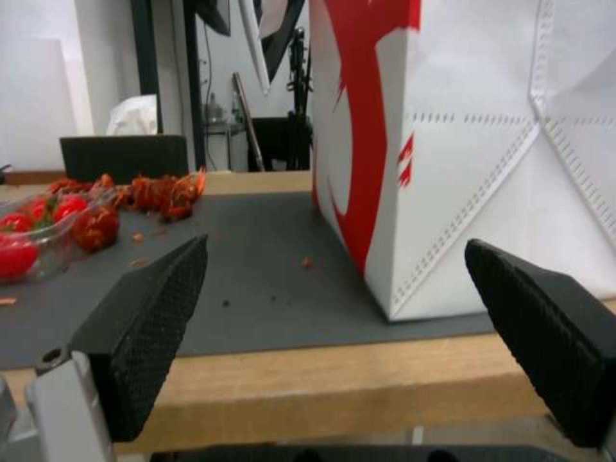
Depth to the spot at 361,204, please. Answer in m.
about 0.231 m

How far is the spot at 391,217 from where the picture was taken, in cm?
about 18.9 cm

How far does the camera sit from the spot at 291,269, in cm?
about 27.9 cm

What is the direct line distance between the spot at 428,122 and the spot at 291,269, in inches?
about 5.9 in

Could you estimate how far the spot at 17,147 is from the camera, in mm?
about 709 mm

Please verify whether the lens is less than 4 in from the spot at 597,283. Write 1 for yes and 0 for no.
0

